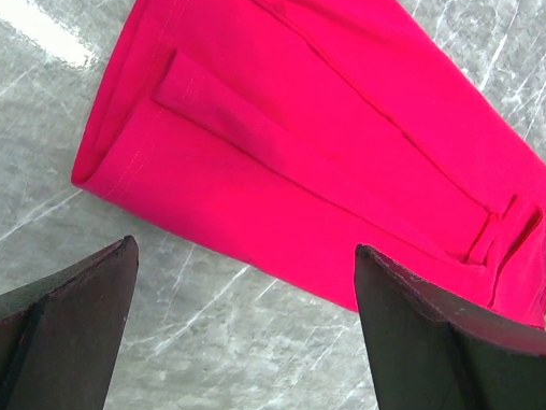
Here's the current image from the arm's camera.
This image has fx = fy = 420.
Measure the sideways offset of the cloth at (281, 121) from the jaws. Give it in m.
0.018 metres right
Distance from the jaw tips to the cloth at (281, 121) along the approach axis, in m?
0.164 metres
